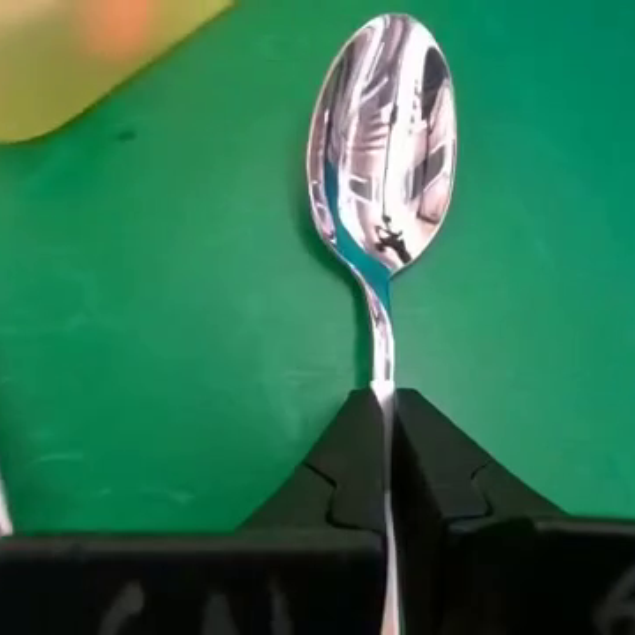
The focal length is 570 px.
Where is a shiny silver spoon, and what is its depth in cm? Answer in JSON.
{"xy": [381, 159], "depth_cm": 12.0}
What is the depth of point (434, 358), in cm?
11.9
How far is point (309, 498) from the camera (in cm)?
6.6
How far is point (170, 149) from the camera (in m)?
0.128
